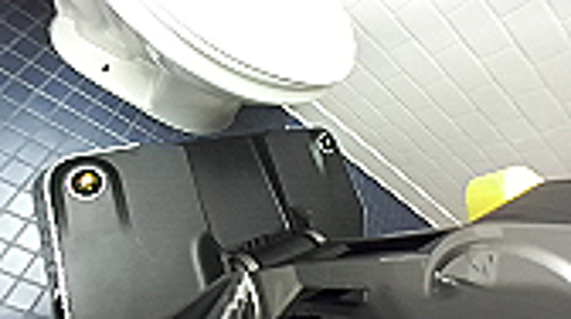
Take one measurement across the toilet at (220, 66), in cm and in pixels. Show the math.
Physical size ≈ 61.4 cm
Edges: (73, 66), (351, 66)
Size in pixels = 351 − 73 = 278 px
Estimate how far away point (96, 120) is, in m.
0.70
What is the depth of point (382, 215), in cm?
124.7
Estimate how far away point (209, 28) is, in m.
0.46
